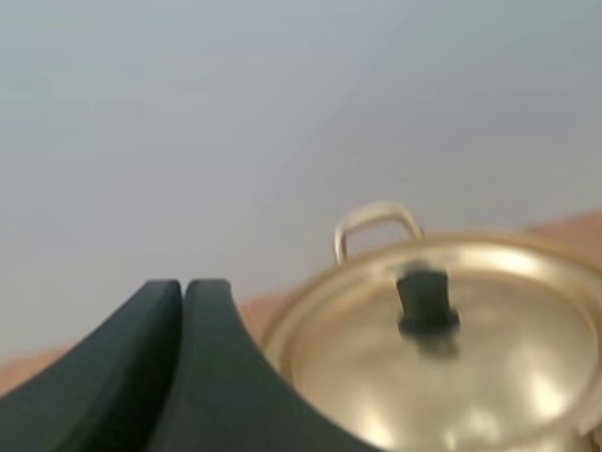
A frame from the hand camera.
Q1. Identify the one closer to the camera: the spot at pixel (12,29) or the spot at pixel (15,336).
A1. The spot at pixel (12,29)

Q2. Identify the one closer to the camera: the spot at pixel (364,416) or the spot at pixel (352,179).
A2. The spot at pixel (364,416)

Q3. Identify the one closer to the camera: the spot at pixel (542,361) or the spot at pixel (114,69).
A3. The spot at pixel (542,361)

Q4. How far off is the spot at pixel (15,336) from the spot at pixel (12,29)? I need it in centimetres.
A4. ~24.6 centimetres

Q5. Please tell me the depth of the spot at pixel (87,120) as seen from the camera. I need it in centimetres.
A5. ~45.0 centimetres

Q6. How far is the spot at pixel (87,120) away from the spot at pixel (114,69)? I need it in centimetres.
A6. ~4.3 centimetres

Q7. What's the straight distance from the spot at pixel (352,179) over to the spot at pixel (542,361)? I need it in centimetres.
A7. ~24.4 centimetres

